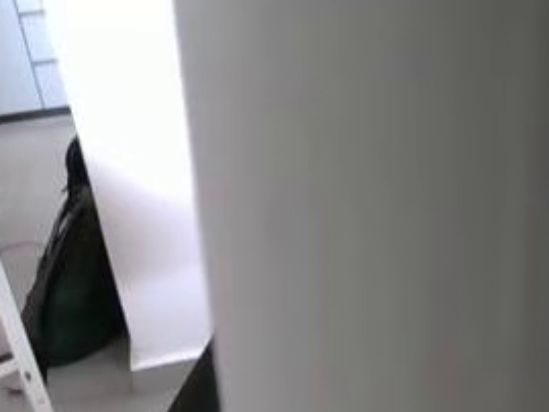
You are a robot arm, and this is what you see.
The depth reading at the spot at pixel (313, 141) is 4.7 cm.
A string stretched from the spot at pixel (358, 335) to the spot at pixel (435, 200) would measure 1.0 cm.
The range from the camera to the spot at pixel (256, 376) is 5.5 cm.
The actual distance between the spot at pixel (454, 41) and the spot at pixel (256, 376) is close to 2.6 cm.
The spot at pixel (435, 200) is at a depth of 4.3 cm.
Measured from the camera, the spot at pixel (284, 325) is 5.2 cm away.
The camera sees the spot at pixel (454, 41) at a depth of 4.0 cm.
